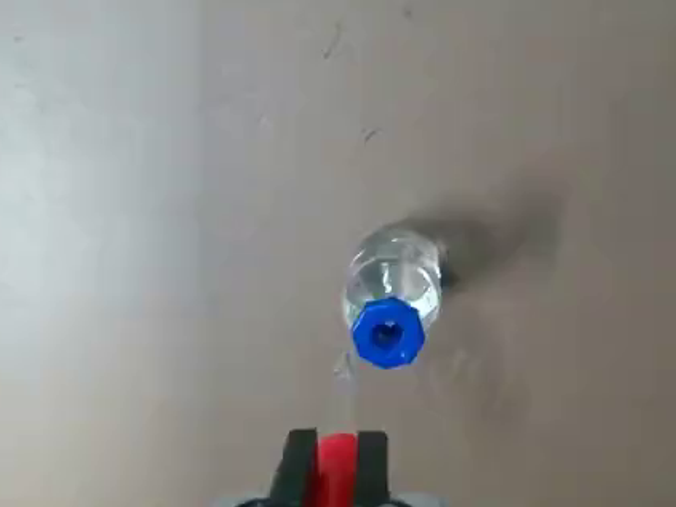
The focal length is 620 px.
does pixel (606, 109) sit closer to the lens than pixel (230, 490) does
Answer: Yes
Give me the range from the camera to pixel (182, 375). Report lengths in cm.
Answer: 45.1 cm
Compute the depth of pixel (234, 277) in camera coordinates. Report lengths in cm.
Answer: 42.1 cm
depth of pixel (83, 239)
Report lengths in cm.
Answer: 42.5 cm
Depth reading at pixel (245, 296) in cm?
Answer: 42.5 cm
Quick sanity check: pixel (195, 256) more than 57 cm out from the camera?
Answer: No
